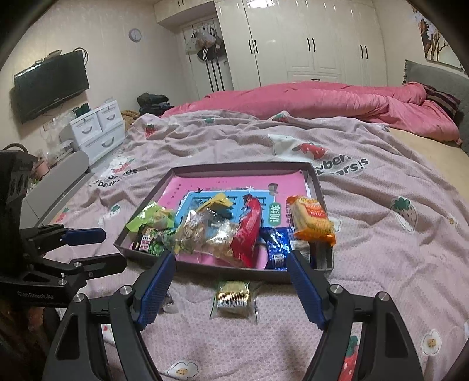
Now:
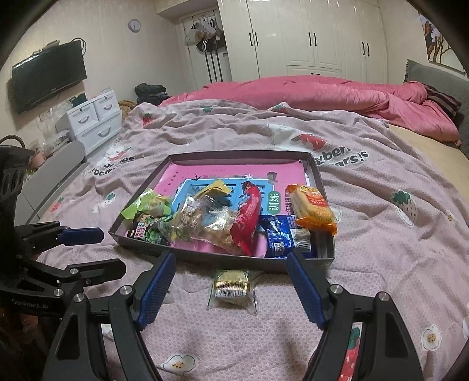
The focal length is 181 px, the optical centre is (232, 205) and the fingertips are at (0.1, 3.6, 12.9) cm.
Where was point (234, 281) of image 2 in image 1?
[235, 292]
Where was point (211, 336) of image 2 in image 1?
[214, 344]
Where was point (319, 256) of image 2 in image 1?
[318, 266]
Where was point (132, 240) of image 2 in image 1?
[137, 252]
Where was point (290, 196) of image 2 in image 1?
[290, 207]
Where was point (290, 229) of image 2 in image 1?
[289, 241]
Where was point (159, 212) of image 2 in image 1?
[163, 226]
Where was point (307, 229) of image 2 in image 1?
[306, 240]
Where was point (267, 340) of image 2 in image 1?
[267, 347]
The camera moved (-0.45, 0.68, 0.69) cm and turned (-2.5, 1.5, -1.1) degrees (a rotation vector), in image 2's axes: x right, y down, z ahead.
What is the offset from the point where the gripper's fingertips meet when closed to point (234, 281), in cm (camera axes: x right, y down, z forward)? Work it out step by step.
In image 1: (235, 292)
Lens distortion: small
Corrected for the turn = (235, 292) rotated by (2.5, -1.5, 1.1) degrees = (229, 282)
Parallax in x = 229 - 234 = -5 px, too small to triangulate
Depth by eye ≈ 16.7 cm
Right of the camera ≈ 0.2 cm
Down from the camera ≈ 7.5 cm
Offset = (right, down, depth) - fingertips = (0.2, 7.5, 16.7) - (0.1, 3.6, 12.9) = (0.1, 3.9, 3.8) cm
Is that point where the fingertips would close? no
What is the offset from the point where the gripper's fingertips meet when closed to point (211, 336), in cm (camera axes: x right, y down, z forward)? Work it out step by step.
In image 1: (214, 344)
Lens distortion: too large to triangulate
Depth by eye ≈ 14.3 cm
Right of the camera ≈ -2.1 cm
Down from the camera ≈ 13.0 cm
Offset = (right, down, depth) - fingertips = (-2.1, 13.0, 14.3) - (0.1, 3.6, 12.9) = (-2.2, 9.4, 1.4) cm
Is that point where the fingertips would close? no
